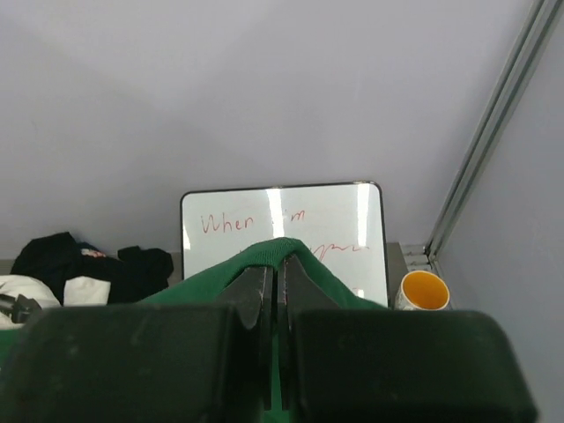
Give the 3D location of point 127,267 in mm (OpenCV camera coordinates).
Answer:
(-351, 127, 773)

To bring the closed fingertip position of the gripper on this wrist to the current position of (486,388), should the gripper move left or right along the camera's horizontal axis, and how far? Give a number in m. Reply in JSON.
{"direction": "right", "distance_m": 0.021}

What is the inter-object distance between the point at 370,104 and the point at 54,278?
71.3cm

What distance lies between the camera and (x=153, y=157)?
2.150 feet

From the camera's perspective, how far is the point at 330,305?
0.083m

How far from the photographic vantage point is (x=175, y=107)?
1.905 ft

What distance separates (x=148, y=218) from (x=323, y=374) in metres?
0.807

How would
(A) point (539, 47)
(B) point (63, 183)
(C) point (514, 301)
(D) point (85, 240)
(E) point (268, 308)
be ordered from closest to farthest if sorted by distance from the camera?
(E) point (268, 308), (A) point (539, 47), (C) point (514, 301), (B) point (63, 183), (D) point (85, 240)

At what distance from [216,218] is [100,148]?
0.253 meters

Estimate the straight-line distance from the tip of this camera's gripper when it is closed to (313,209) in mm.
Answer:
560

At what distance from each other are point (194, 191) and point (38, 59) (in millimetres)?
333

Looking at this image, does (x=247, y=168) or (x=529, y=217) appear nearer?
(x=529, y=217)

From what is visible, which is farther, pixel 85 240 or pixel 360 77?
pixel 85 240

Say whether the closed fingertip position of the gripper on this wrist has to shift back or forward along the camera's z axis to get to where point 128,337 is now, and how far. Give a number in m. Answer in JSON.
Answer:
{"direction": "back", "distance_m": 0.116}

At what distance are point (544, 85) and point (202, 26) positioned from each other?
1.657ft

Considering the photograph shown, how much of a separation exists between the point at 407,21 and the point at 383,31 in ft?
0.113

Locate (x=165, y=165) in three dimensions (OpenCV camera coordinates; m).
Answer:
(-0.229, -0.089, 0.669)

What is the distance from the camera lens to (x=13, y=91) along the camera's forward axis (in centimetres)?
55.0

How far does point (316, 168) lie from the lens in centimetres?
68.9

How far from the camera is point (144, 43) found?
50.5cm

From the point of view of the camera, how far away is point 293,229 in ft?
2.308

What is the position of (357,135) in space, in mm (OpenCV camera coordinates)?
(136, -139, 634)

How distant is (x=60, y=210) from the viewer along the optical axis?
2.454 ft

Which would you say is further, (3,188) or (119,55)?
(3,188)

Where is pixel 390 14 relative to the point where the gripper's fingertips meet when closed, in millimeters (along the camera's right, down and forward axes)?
(155, -297, 336)

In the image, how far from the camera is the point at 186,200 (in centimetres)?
71.4

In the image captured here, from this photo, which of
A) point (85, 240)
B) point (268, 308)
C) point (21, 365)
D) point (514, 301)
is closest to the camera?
point (21, 365)
